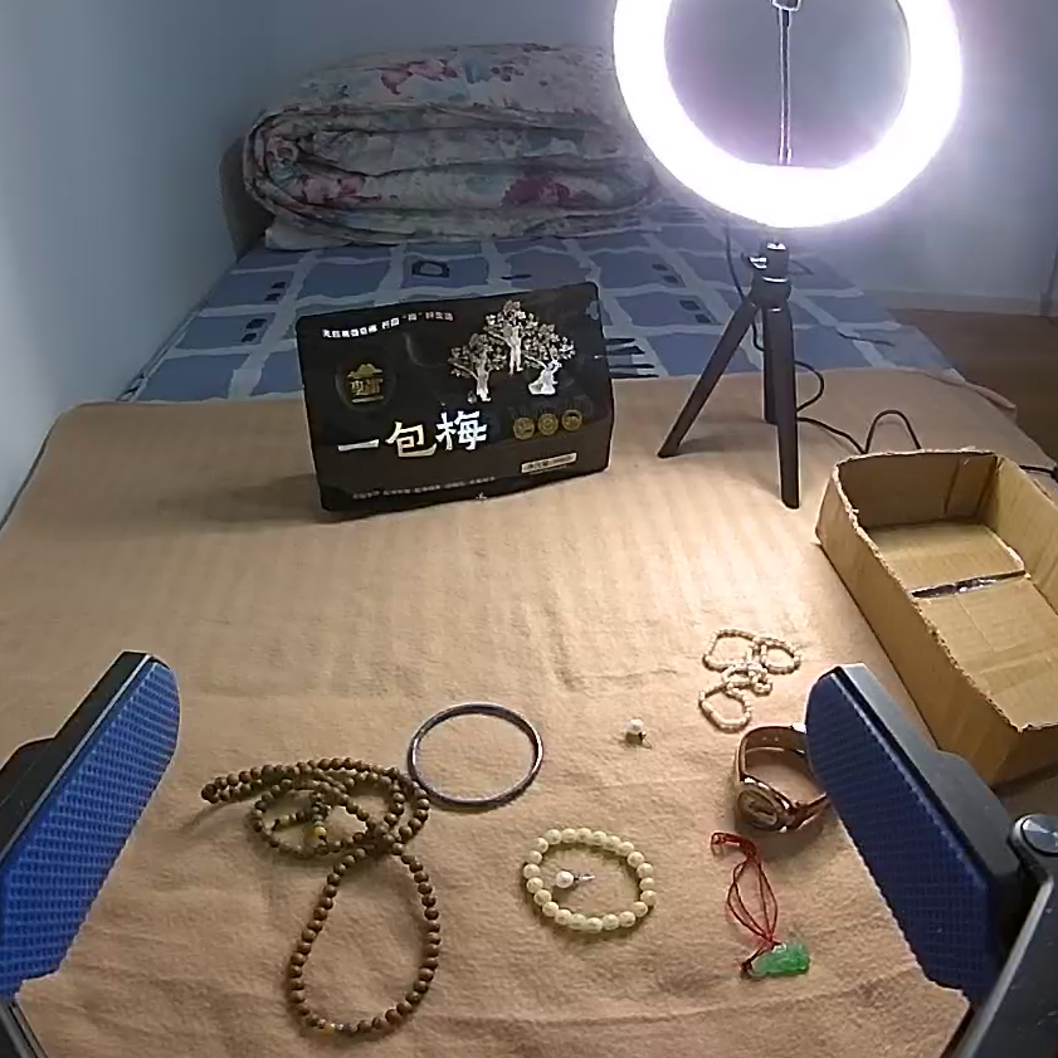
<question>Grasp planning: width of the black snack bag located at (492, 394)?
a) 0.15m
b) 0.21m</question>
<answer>a)</answer>
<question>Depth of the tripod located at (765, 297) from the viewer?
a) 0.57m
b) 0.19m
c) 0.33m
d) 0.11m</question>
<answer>a)</answer>
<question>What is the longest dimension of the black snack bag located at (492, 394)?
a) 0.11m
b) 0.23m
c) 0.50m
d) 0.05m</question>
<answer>b)</answer>
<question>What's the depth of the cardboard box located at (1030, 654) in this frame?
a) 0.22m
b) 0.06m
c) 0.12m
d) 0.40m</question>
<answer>d)</answer>
